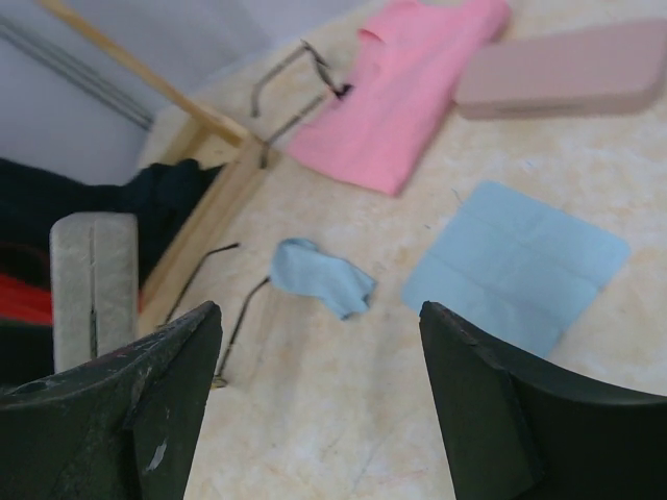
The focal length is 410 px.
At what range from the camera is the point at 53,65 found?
2.606 feet

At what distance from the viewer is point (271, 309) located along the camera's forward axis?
474 millimetres

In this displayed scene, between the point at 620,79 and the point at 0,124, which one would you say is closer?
the point at 620,79

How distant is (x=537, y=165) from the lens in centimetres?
35.0

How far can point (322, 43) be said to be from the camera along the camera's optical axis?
0.632 metres

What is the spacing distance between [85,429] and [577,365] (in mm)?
301

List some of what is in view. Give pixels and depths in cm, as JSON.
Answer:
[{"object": "sunglasses", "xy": [340, 91], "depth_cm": 51.9}, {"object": "crumpled blue cloth", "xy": [318, 273], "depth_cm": 43.9}, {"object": "bench", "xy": [343, 438], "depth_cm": 36.0}]

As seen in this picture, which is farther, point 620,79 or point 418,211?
point 418,211

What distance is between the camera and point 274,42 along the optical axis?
71.9cm

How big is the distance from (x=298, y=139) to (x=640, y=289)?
0.404m

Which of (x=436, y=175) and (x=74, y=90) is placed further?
(x=74, y=90)

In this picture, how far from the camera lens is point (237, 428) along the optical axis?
0.436 meters

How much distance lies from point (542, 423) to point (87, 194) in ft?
2.345

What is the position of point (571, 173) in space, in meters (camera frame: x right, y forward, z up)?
(0.194, 0.330, 0.065)

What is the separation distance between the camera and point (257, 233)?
54.2 centimetres

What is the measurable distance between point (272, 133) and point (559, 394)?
0.599 m

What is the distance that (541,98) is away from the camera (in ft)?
1.121

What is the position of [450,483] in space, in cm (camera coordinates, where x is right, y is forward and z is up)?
(8.6, 29.6, -16.8)
